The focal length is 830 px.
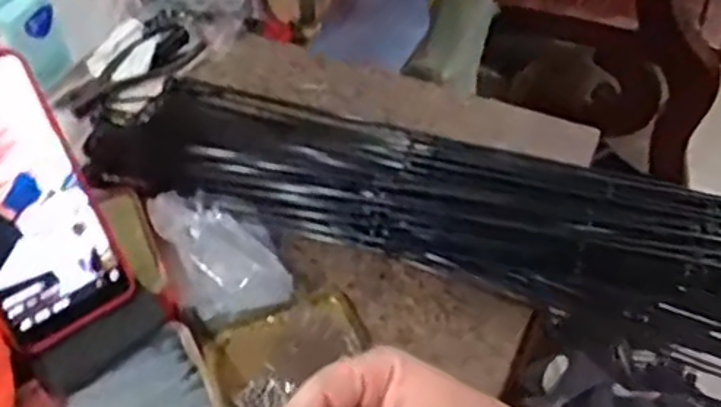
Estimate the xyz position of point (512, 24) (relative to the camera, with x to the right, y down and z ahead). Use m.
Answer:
(0.281, -0.330, 1.509)

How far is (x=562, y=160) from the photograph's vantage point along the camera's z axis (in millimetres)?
673

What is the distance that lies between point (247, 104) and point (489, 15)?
53.0 cm

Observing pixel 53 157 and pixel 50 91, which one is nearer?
pixel 53 157

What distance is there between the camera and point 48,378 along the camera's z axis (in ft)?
1.635

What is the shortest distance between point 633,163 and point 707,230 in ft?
4.052

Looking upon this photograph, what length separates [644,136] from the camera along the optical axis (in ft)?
5.666

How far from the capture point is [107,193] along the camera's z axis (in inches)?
24.50

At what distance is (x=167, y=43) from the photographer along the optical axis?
78.9 centimetres

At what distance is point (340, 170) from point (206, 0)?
267 millimetres

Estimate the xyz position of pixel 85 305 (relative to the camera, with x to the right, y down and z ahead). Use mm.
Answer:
(-165, 61, 504)

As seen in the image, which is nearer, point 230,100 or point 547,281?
point 547,281

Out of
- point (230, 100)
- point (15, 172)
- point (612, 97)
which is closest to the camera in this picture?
point (15, 172)

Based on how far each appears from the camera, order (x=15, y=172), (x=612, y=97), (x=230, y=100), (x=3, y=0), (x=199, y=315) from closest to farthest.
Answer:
1. (x=15, y=172)
2. (x=199, y=315)
3. (x=3, y=0)
4. (x=230, y=100)
5. (x=612, y=97)

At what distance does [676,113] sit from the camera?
170.8cm

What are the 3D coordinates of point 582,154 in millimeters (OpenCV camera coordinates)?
(182, -40, 671)

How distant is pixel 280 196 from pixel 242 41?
0.233m

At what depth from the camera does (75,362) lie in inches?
19.94

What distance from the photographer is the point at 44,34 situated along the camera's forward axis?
2.191 ft

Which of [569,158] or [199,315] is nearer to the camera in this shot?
[199,315]

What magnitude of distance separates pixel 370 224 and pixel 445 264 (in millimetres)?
61

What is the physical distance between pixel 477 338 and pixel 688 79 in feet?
4.069

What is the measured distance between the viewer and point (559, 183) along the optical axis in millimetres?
612
